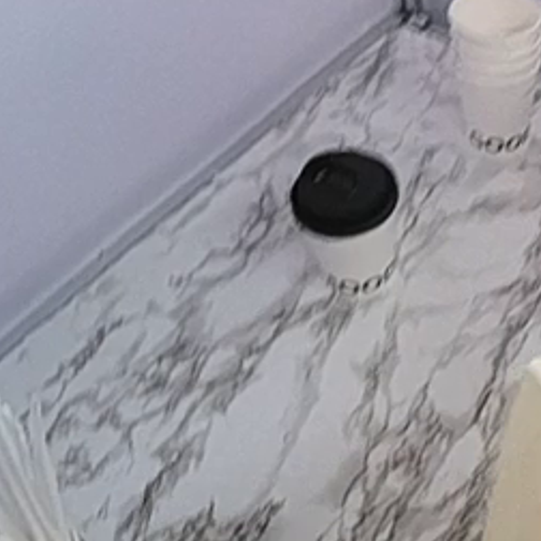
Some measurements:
Prompt: Would a 4.5 inches slot accommodate the cup at (346, 192) widthwise?
Response: yes

Prompt: Distance of the cup at (346, 192) from the lens in inches? Just the number.
Response: 21.6

